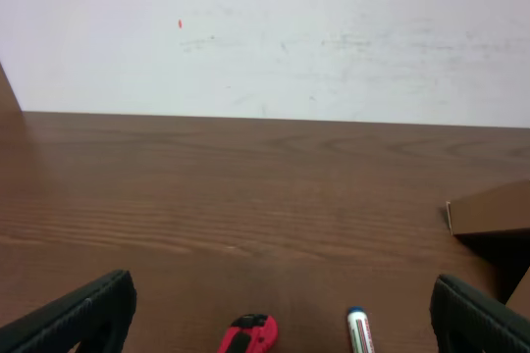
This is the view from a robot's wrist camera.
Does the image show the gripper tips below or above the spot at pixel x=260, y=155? below
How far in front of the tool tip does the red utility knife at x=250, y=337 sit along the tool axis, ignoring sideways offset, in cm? roughly 9.1 cm
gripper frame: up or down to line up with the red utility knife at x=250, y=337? down
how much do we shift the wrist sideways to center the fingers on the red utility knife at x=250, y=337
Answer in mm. left 22 mm
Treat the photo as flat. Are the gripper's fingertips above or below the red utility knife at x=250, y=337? above
